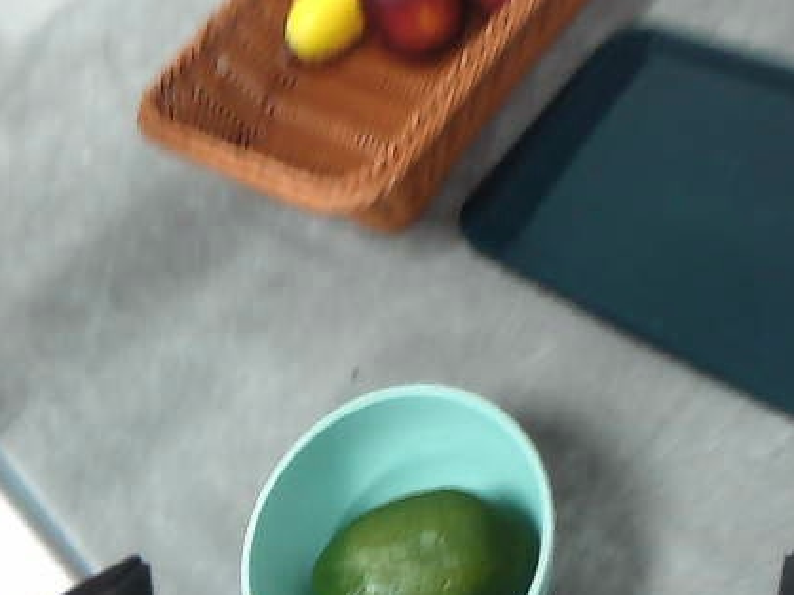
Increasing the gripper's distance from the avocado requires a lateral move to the right.
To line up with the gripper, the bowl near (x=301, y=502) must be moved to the right in this image.
